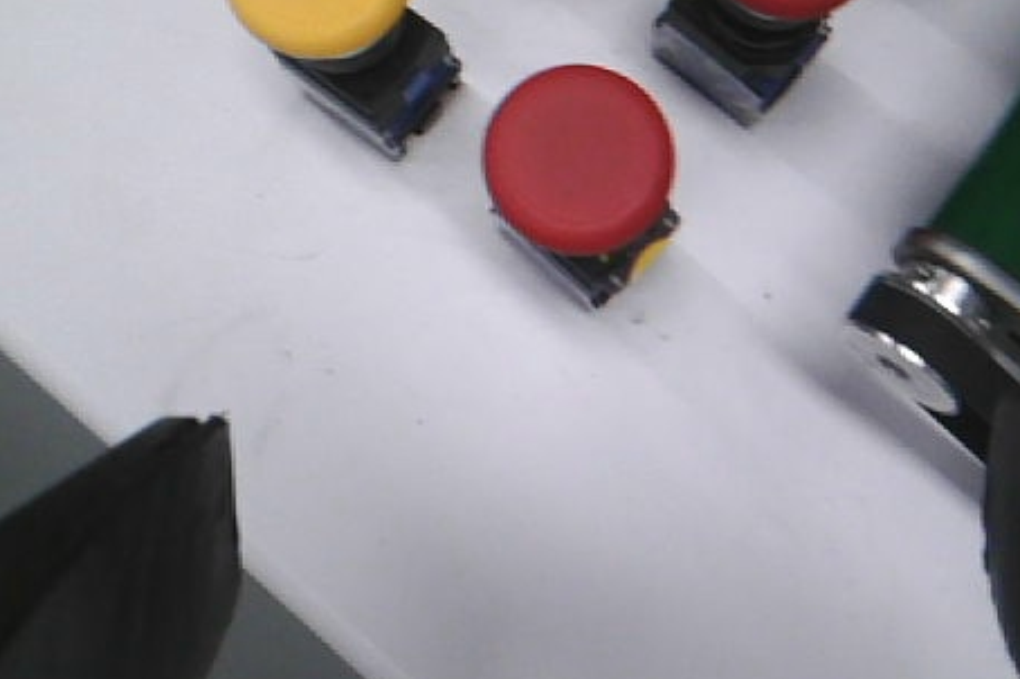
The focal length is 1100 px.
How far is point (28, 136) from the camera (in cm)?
29.1
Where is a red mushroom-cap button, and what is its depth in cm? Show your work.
Pixel: (576, 140)
Endpoints: (578, 66), (578, 255)
Span in the image = 255 − 66 = 189 px
Actual span ≈ 3.8 cm
Distance = focal length × actual span / span in the image = 1100 × 3.8 / 189 = 22.1 cm
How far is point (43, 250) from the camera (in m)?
0.285
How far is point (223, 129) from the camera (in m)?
0.293
